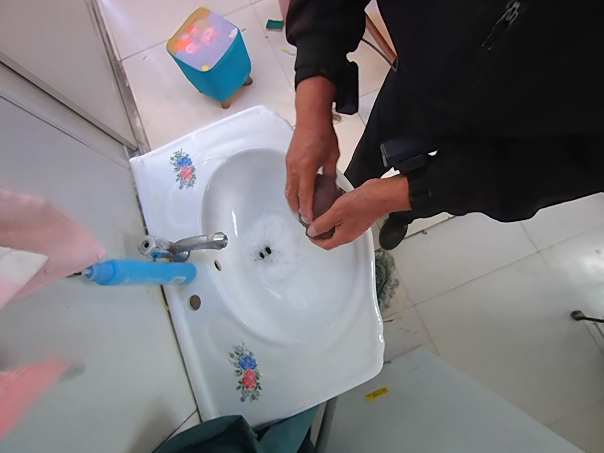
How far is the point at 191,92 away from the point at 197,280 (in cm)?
135.9

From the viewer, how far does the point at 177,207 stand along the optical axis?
1.800 ft

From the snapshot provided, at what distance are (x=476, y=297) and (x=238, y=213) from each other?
1.124 metres

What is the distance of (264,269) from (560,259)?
131.5cm

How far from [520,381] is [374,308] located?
0.918 m

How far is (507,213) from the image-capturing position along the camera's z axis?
1.003 feet

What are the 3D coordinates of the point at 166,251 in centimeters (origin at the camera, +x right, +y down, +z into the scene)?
(-23.9, 4.4, 46.9)

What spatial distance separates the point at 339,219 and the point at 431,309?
99.8cm

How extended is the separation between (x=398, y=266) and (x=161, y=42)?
173.7 cm

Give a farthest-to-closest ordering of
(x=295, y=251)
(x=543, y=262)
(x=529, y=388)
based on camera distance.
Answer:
(x=543, y=262), (x=529, y=388), (x=295, y=251)

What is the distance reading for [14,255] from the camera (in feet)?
0.591

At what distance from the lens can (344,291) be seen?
506 mm

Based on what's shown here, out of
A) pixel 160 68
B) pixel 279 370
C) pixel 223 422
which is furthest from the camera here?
pixel 160 68

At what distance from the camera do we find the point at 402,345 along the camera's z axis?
44.02 inches

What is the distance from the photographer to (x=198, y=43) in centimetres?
111.4

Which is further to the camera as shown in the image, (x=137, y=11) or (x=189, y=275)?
(x=137, y=11)

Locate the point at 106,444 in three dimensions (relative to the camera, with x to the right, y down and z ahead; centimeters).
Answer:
(-22.1, 24.7, 30.2)

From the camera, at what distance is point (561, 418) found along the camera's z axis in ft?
3.017

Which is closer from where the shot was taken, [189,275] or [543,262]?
[189,275]

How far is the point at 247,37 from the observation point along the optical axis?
1414mm

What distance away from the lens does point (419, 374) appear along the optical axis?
1.040m

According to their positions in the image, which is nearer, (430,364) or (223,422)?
(223,422)

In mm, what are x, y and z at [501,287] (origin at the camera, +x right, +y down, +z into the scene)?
(870, 267, 1163)
